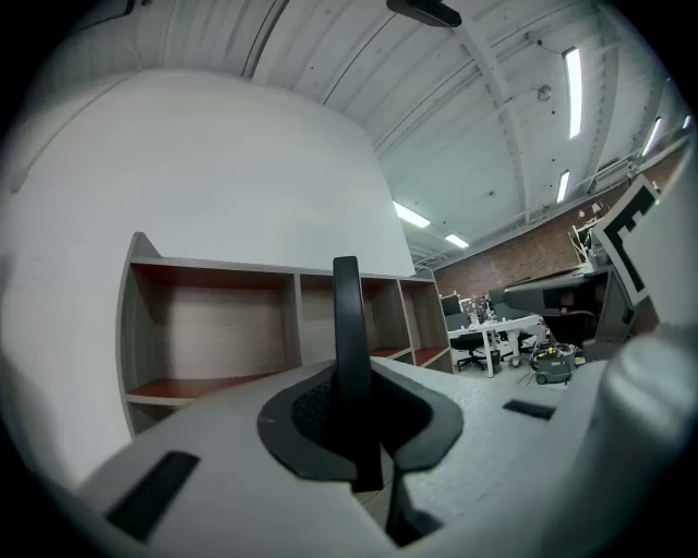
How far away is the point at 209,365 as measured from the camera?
26.9 centimetres

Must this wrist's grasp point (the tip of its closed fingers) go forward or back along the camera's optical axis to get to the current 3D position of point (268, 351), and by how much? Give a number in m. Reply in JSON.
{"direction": "forward", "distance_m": 0.246}

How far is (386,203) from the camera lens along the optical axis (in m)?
0.93

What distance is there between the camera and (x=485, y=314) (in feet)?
7.37

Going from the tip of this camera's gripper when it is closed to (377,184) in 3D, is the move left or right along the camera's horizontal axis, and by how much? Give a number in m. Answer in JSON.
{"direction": "right", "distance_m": 0.165}

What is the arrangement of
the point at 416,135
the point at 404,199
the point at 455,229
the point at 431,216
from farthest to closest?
the point at 455,229
the point at 431,216
the point at 404,199
the point at 416,135

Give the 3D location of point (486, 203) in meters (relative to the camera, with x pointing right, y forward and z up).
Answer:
(2.827, 2.662, 1.554)

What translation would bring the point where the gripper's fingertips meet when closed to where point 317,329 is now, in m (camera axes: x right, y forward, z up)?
(-0.100, 0.340, -0.094)

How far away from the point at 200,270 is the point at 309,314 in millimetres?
289

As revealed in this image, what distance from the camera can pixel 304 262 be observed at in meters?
0.49

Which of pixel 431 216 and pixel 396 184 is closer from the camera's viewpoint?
pixel 396 184

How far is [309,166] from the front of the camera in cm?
64.8

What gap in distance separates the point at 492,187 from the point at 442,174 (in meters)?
1.25

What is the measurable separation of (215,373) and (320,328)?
0.29 m

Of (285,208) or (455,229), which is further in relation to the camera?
(455,229)

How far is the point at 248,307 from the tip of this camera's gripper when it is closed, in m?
0.36

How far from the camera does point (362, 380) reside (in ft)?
0.26

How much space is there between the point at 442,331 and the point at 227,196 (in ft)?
3.00

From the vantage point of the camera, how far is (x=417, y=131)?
1.43 m

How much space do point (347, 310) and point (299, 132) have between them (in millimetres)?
1047

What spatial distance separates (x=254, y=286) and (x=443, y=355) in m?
0.72

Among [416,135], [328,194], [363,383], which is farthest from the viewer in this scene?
[416,135]

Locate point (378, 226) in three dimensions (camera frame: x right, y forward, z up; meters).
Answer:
(0.142, 0.792, 0.259)

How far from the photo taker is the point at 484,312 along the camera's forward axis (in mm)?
2269

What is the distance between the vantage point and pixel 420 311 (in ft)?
2.29

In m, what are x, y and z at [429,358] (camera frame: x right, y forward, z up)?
(0.279, 0.519, -0.285)

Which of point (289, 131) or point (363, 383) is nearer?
point (363, 383)
